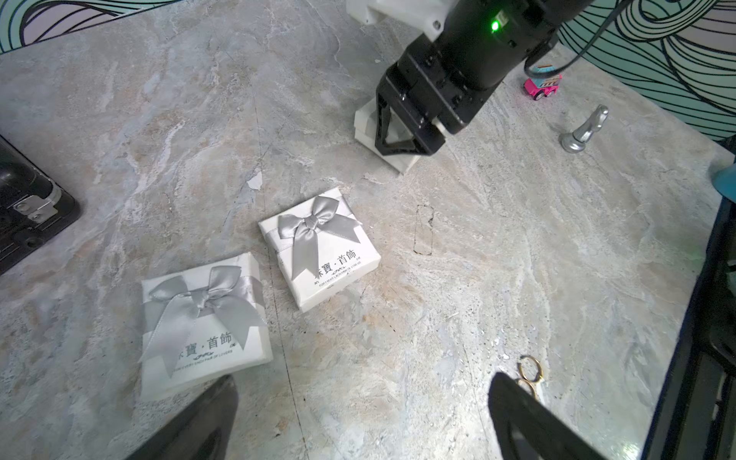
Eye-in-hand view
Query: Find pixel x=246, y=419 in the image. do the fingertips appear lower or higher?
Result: higher
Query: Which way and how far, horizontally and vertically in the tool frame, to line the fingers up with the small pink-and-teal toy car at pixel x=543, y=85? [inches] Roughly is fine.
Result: right: 10 in / up: 4 in
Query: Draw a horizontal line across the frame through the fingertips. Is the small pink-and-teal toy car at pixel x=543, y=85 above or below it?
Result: above
